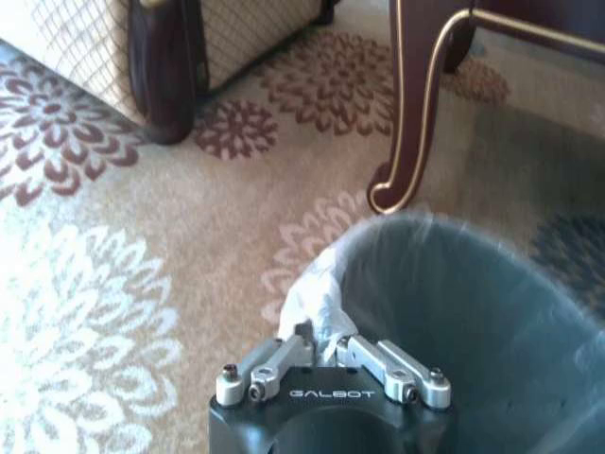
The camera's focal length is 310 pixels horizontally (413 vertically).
I need the actual distance from the carpet @ column 104, row 313 to the spot at pixel column 147, row 367, not the on-screen one. No need to be exact. Don't use digits. Answer: Eleven centimetres
I need the actual distance from the spot at pixel column 42, row 232 to the spot at pixel column 283, row 385, not the on-screen one. No need to be exact. Don't use digits. Answer: Sixty-five centimetres
I need the actual distance from the spot at pixel column 266, row 227 to the spot at pixel column 28, row 165, not the on-screen one. No need to be exact. Don't use digits. Answer: Fifty-four centimetres
I need the actual distance from the spot at pixel column 174, row 288 to the spot at pixel column 58, row 275, not the on-screen one. No need to be exact. Don't use digits. Answer: Twenty centimetres
How do the spot at pixel column 42, row 232 and the carpet @ column 104, row 313 compare, which is closer to the camera? Answer: The carpet @ column 104, row 313
